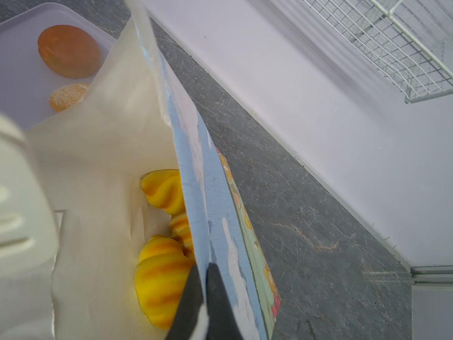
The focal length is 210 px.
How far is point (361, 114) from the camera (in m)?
0.430
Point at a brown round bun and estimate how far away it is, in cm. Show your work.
Location: (69, 49)
Edges: (69, 25), (69, 77)
Apparent span = 77 - 25 = 52 px
Real span ≈ 9.0 cm
Depth = focal length × real span / apparent span = 210 × 9.0 / 52 = 36.3 cm
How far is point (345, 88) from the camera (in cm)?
42.2
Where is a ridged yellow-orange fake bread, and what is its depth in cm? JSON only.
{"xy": [160, 182], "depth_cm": 26.3}
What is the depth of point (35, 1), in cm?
43.0
